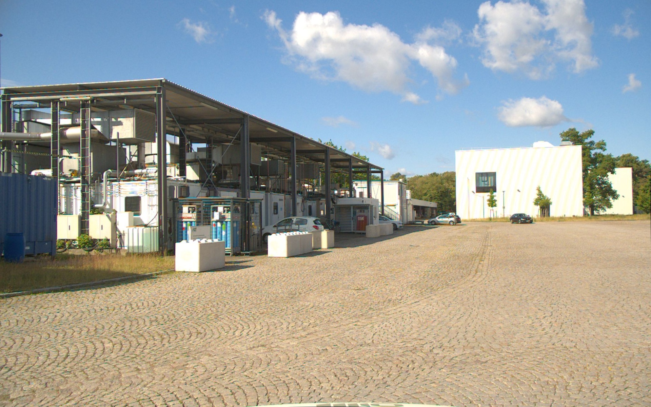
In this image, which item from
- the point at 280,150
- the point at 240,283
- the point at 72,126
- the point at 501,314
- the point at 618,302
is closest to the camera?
the point at 501,314

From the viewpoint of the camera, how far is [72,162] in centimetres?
2473

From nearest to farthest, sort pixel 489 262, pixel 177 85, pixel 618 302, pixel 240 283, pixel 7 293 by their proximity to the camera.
pixel 618 302 < pixel 7 293 < pixel 240 283 < pixel 489 262 < pixel 177 85

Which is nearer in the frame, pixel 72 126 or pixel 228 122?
pixel 72 126

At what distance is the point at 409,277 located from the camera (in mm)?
14688

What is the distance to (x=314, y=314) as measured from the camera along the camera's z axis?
9.28 meters

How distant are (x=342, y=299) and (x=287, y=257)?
1033 centimetres

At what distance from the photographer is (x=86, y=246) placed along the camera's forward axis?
2328 cm

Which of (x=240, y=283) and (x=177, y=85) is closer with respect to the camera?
(x=240, y=283)

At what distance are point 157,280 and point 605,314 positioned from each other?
10326 mm

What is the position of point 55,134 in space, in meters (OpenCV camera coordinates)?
(-12.13, -2.74, 24.13)

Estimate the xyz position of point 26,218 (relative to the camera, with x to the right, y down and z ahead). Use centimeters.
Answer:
(-1019, 59, 1833)

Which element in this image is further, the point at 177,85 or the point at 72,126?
the point at 72,126

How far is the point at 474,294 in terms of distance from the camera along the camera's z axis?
10835 millimetres

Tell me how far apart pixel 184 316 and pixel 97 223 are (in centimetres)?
1605

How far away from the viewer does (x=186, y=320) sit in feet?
28.8

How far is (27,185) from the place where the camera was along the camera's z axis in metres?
18.4

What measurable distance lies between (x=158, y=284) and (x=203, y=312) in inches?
164

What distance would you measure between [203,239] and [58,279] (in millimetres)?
4670

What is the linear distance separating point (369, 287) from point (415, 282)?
1309 mm

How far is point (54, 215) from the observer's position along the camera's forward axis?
19.5 metres

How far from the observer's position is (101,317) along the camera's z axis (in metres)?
8.93

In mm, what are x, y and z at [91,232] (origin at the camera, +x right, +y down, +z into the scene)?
(-10197, 1295, 23288)
